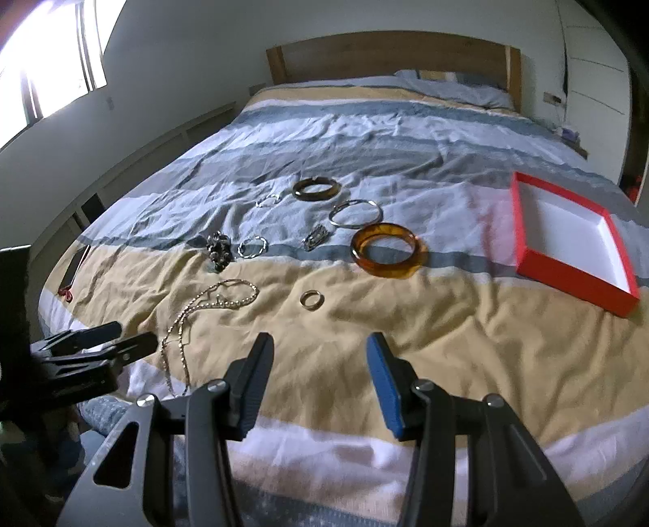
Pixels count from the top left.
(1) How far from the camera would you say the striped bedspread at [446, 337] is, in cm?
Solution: 18.6 cm
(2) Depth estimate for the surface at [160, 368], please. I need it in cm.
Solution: 19.8 cm
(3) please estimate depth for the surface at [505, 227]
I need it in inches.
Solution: 10.4 in
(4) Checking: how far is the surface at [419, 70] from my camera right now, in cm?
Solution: 113.8 cm
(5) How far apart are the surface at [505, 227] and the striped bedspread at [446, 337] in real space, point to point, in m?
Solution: 0.200 m
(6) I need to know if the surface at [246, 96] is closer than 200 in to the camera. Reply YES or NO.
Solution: YES
